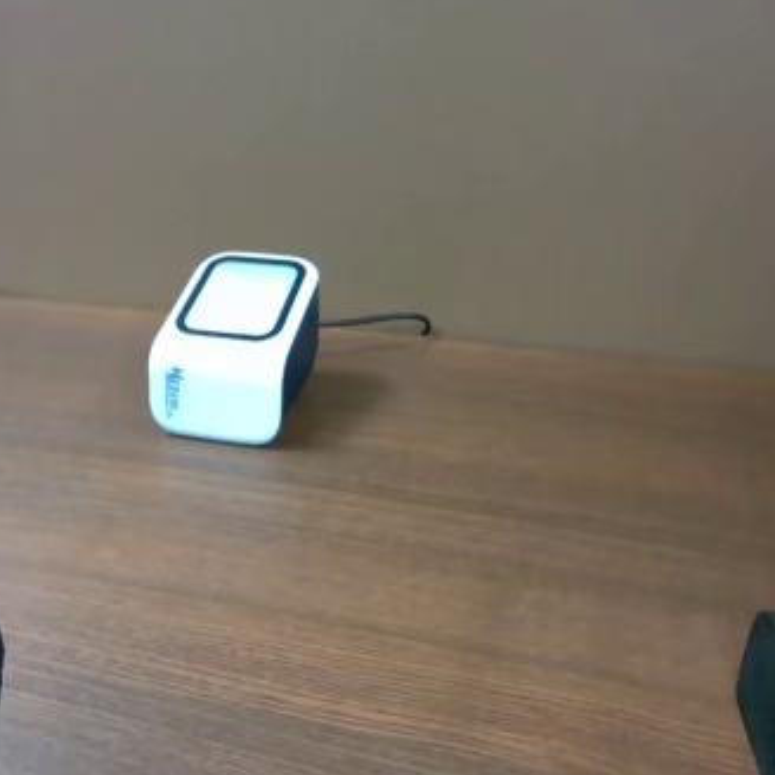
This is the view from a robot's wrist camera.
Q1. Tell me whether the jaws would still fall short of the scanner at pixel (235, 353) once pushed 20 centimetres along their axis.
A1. Yep.

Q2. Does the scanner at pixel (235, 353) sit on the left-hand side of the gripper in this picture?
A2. Yep.

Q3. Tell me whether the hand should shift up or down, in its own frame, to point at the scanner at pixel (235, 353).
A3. Down.

